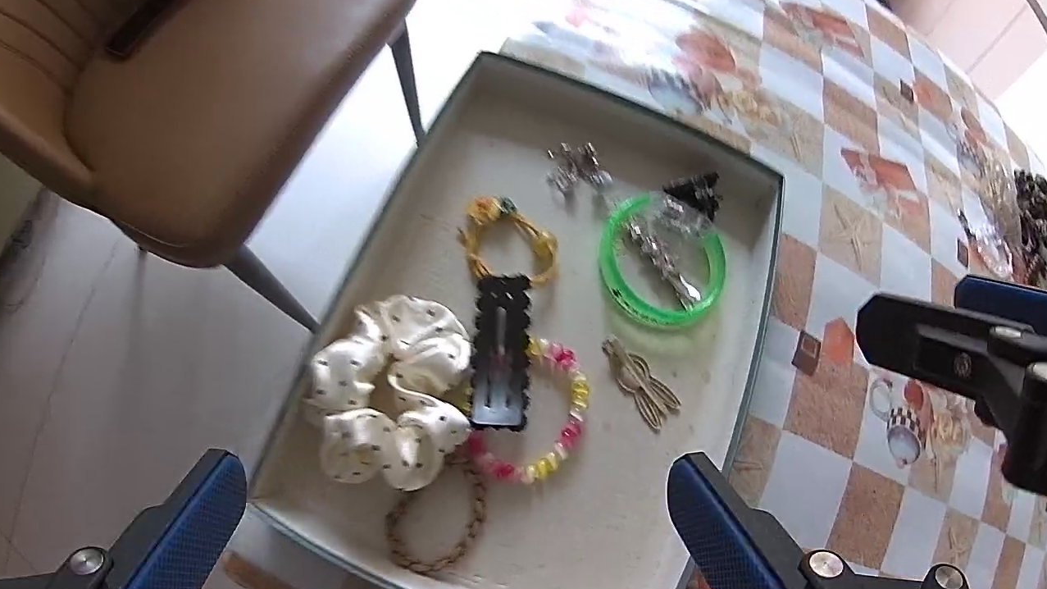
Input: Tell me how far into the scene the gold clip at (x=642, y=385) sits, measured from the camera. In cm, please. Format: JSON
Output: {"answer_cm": 26}
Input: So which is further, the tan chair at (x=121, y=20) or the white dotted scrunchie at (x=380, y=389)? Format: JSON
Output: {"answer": "tan chair"}
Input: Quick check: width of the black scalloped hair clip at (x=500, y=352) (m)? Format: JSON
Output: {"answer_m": 0.03}
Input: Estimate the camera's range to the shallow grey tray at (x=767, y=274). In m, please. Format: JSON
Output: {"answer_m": 0.25}
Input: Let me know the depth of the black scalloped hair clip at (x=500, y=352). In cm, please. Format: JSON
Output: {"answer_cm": 25}
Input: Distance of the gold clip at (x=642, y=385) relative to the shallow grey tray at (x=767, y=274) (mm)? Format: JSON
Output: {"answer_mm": 99}
